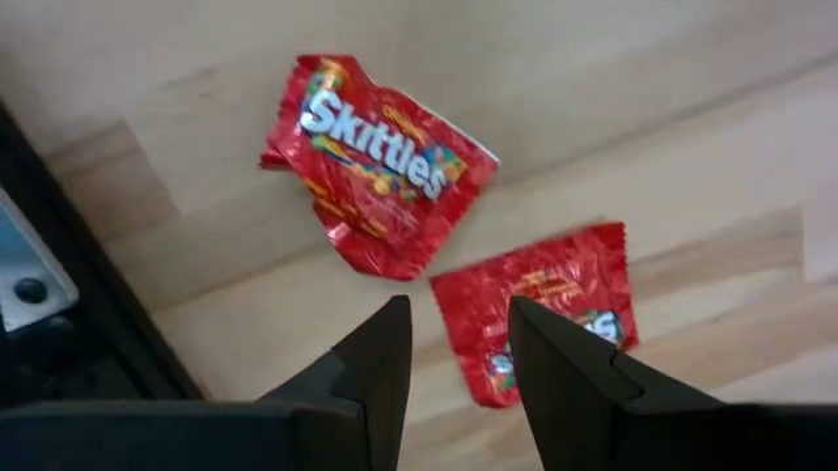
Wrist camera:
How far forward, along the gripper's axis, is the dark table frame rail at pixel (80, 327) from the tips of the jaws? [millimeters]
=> 33 millimeters
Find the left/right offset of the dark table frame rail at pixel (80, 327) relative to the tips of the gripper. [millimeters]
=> left by 133 millimeters
